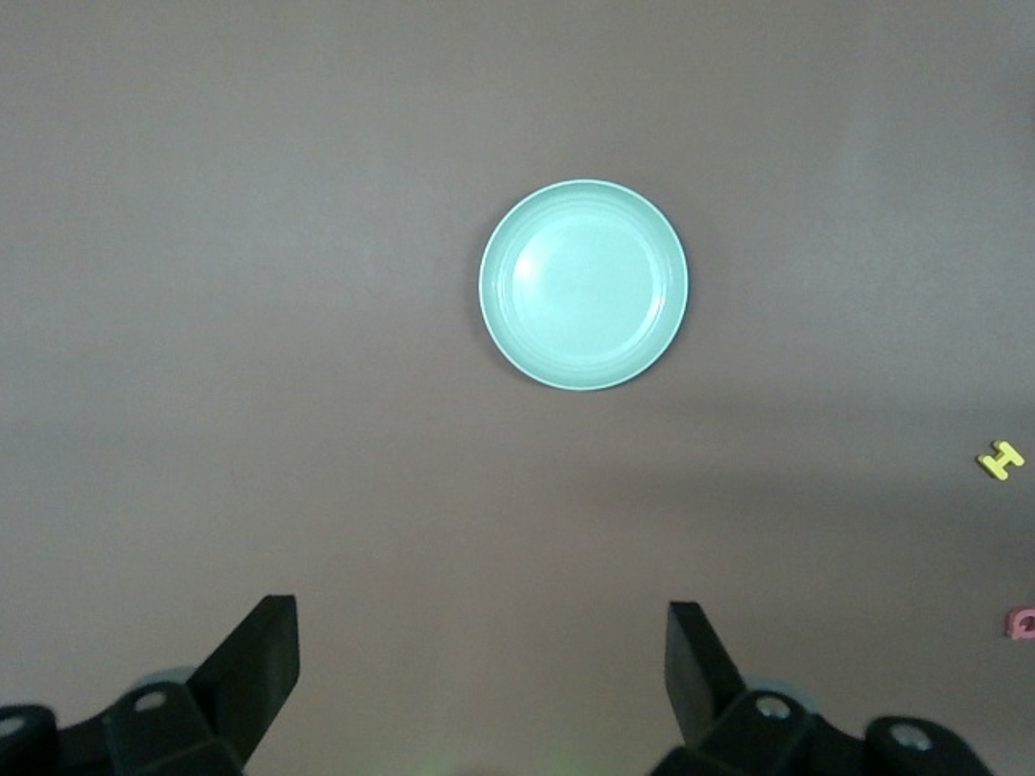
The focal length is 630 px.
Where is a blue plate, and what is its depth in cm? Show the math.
Pixel: (584, 283)
Opposite edges: (479, 284), (688, 284)
Apparent span = 688 - 479 = 209 px
Real span ≈ 20.1 cm
Distance = focal length · real span / apparent span = 630 · 20.1 / 209 = 60.6 cm
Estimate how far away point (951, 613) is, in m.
0.659
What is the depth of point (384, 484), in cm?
66.6
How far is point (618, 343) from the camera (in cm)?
62.7
